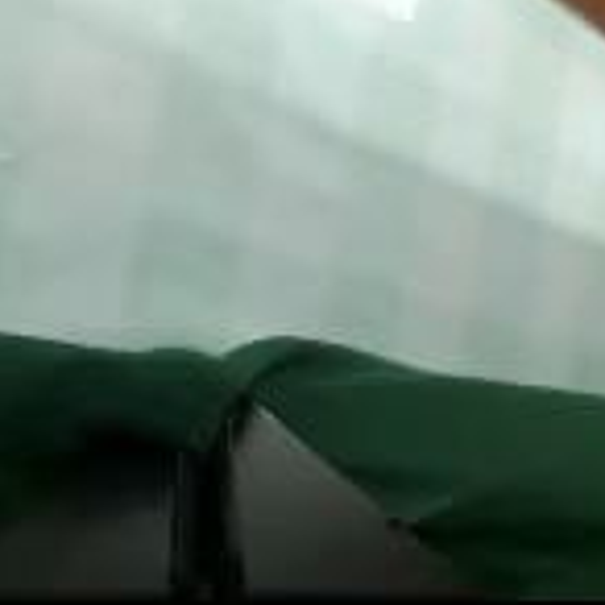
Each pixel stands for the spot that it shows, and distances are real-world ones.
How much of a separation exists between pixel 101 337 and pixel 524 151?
0.672 ft

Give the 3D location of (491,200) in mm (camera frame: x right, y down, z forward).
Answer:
(71, -38, 380)

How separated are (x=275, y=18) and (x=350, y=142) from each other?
0.159 ft

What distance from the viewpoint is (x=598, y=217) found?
0.435 meters

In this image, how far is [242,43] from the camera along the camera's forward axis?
0.955 ft

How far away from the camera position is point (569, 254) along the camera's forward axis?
41.9cm

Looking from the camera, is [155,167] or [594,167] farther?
[594,167]

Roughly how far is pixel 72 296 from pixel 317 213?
93mm

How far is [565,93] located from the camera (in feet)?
1.361

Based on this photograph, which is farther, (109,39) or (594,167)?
(594,167)

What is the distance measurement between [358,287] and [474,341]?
67 mm

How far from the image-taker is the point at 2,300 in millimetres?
238

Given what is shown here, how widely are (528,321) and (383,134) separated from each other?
0.109 metres

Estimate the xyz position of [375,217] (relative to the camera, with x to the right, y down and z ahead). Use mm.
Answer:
(24, -28, 335)

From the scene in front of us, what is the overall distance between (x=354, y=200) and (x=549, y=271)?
0.117 meters

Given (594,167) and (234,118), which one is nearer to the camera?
(234,118)

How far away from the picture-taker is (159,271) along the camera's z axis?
272mm

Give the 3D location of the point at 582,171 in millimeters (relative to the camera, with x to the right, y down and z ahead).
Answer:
(116, -55, 424)

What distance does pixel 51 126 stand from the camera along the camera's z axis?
0.247 metres

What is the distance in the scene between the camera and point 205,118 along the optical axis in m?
0.282

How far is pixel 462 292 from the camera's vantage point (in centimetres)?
36.9
